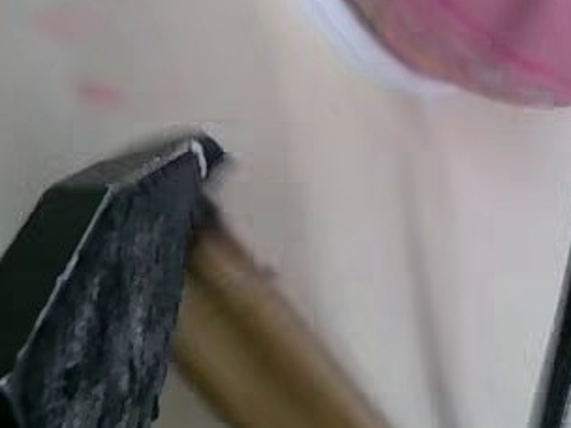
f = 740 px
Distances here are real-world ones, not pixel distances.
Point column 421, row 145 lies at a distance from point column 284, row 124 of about 6.6 cm.
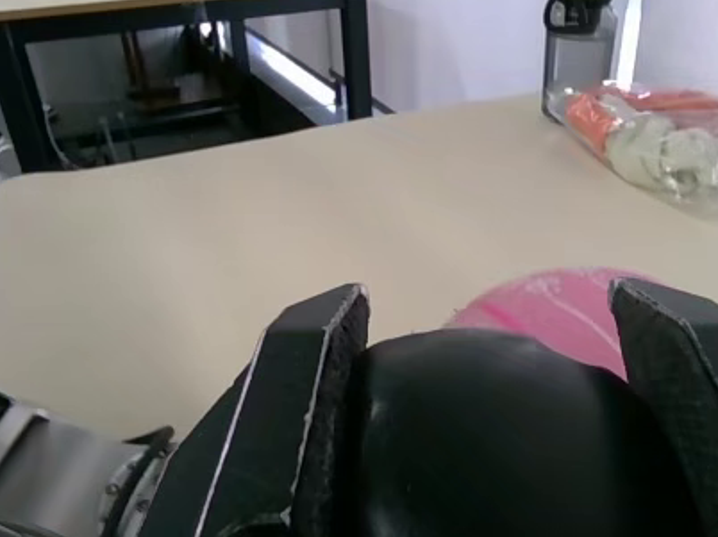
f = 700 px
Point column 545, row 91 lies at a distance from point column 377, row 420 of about 87.6 cm.
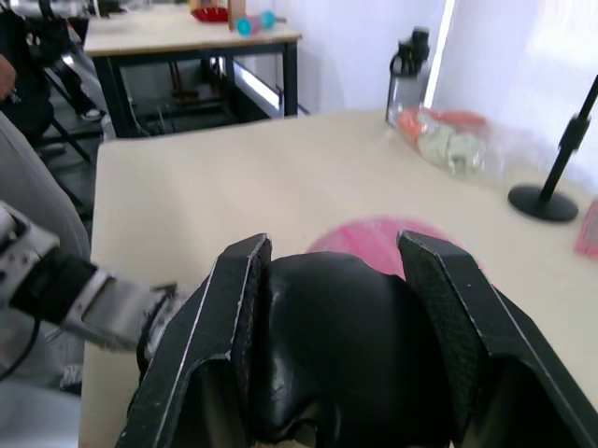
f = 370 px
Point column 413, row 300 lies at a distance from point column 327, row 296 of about 2.0 cm.
